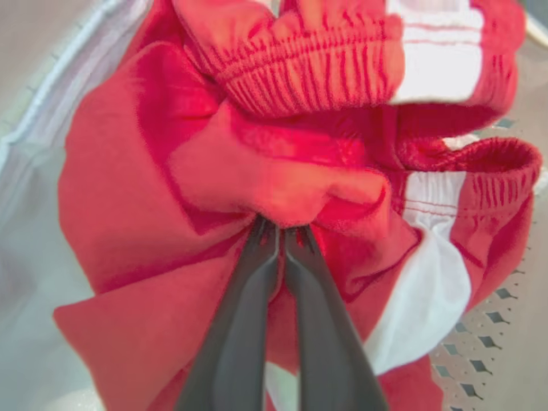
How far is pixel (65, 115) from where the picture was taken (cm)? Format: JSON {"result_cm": 9.1}
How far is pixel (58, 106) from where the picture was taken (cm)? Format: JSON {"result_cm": 8.8}
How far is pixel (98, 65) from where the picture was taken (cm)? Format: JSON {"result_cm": 9.3}
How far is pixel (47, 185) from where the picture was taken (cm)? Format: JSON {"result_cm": 9.5}
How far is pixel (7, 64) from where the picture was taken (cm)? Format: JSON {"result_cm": 7.1}
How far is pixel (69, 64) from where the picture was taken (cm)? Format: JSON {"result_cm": 8.5}
